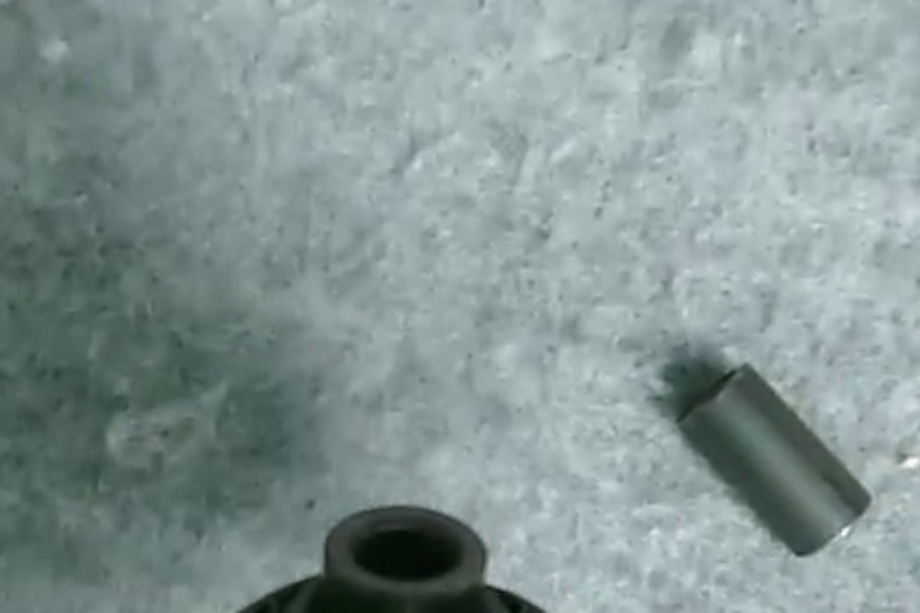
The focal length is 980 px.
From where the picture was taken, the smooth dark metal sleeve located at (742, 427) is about 18 centimetres away.
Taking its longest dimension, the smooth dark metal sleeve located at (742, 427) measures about 3 centimetres.
